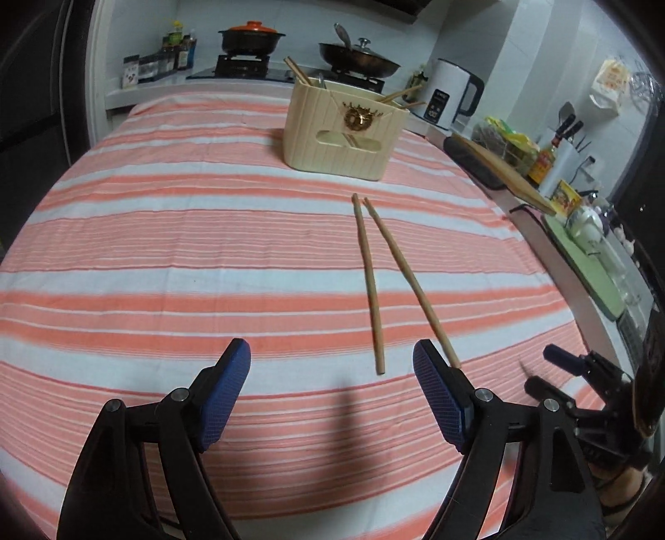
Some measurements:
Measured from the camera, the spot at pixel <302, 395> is 14.5 centimetres away.
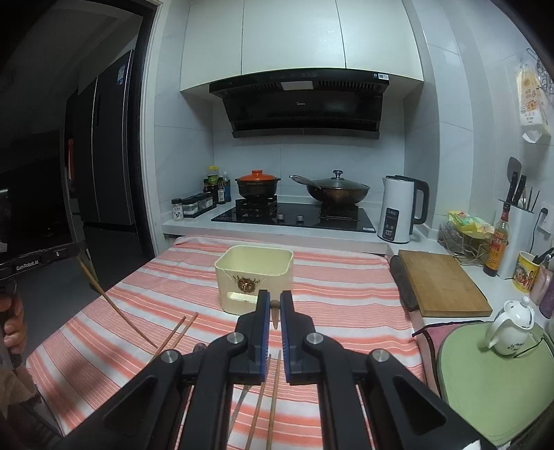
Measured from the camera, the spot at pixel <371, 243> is 70.4 centimetres away.
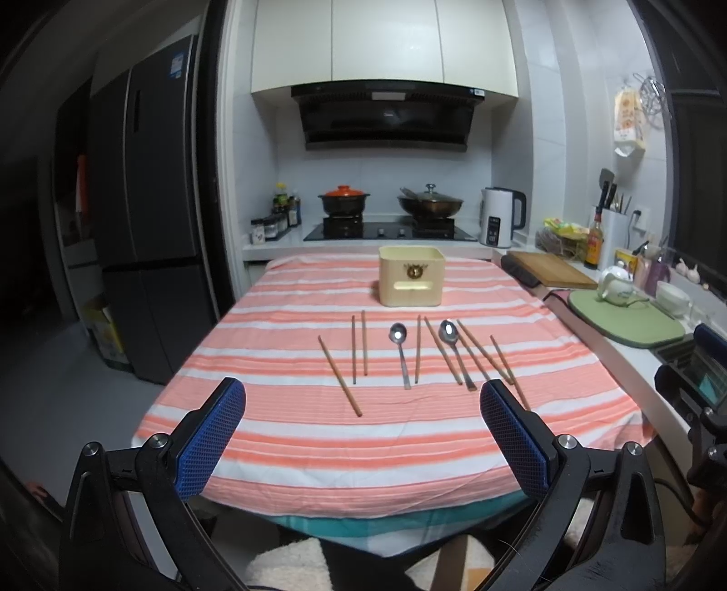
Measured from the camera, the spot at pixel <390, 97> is 99.8 centimetres away.
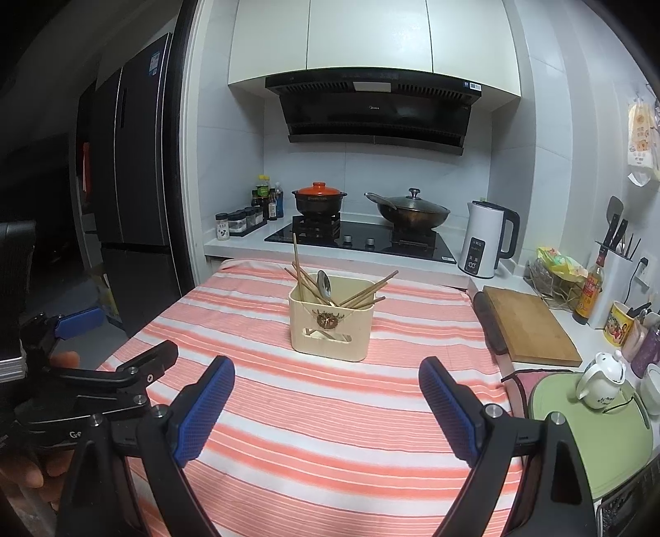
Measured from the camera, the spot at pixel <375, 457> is 28.9 centimetres away.
